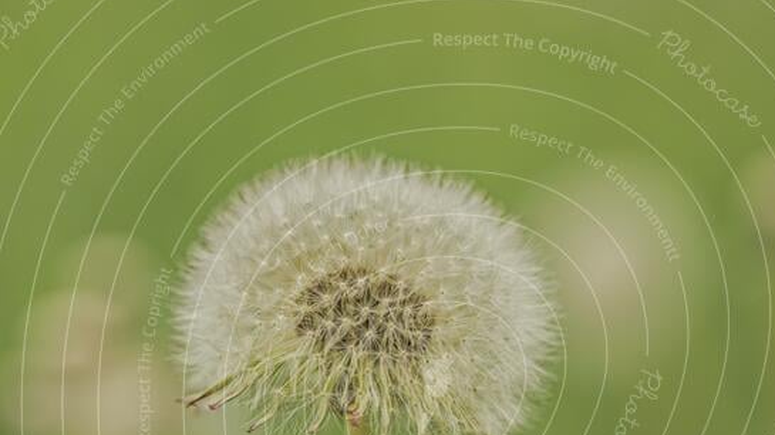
point <359, 302> range from camera (metres)	0.21
point <728, 407>–the dandelion seed at <366, 306> distance (metres)	0.09
camera-to-dandelion seed at <366, 306> distance (metres)	0.20
point <728, 407> camera depth (metres)	0.27
